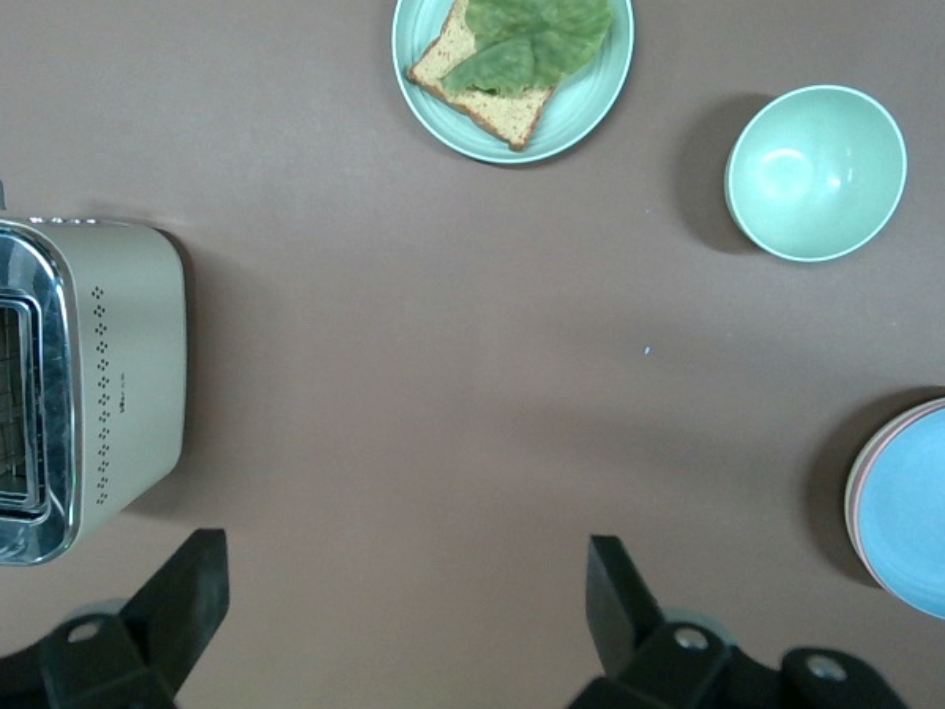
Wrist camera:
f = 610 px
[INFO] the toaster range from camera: 407 mm
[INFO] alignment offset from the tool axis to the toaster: left by 249 mm, up by 56 mm
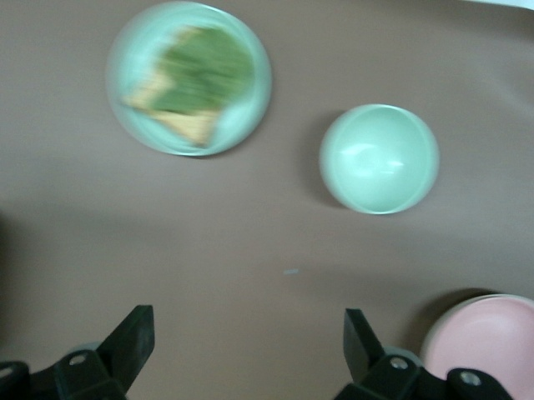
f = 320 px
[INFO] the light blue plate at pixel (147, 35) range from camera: 437 mm
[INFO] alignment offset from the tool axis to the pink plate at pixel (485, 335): right by 306 mm, down by 143 mm
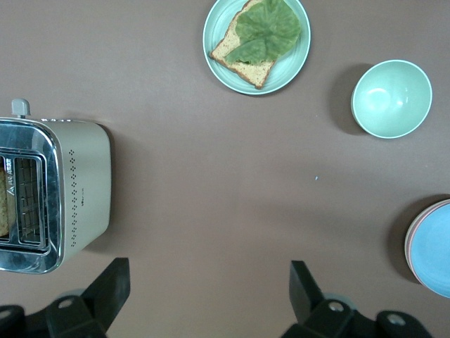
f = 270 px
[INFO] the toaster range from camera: 407 mm
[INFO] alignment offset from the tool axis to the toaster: left by 249 mm, up by 56 mm
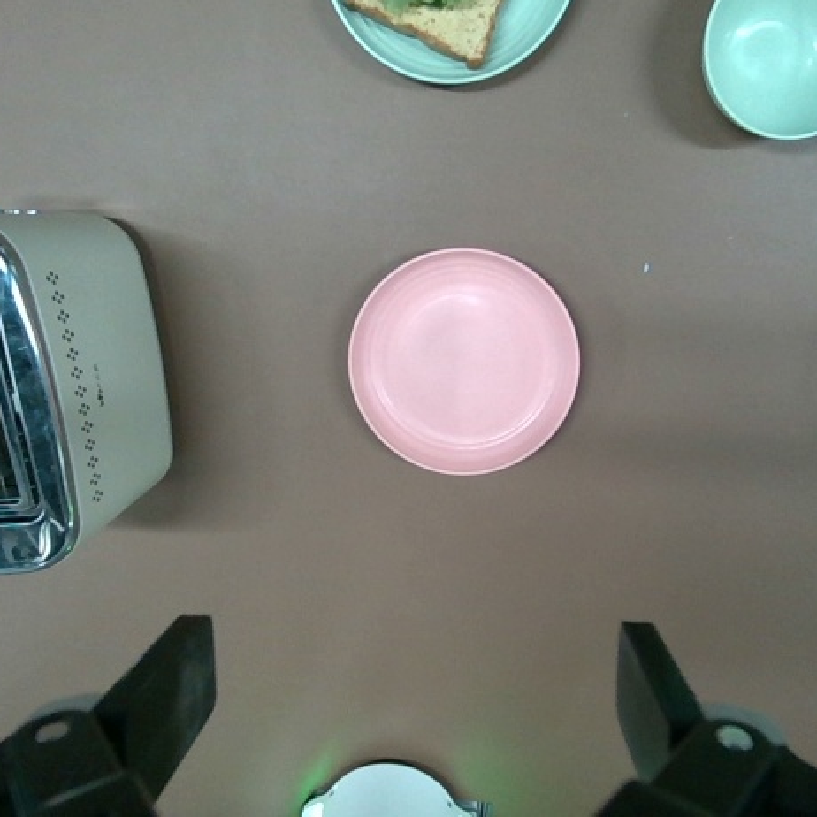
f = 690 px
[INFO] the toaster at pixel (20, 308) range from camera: 433 mm
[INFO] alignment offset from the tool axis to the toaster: left by 271 mm, up by 97 mm
